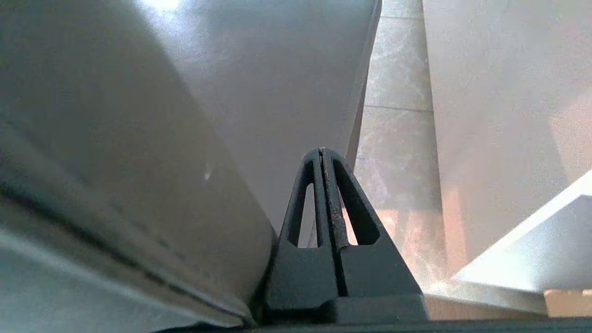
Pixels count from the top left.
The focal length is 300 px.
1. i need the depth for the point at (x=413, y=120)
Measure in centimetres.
approximately 99.2 centimetres
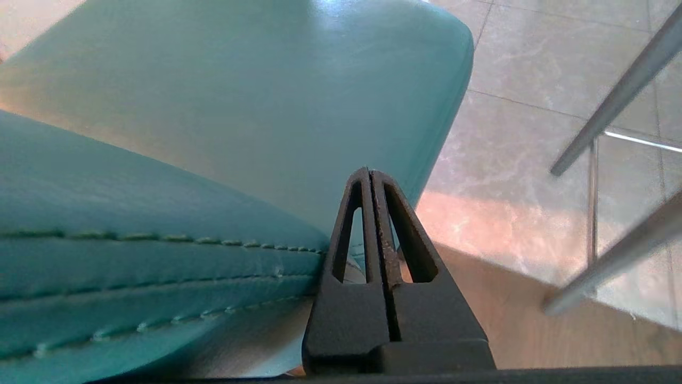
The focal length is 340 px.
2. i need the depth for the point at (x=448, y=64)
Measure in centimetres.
approximately 29.4 centimetres
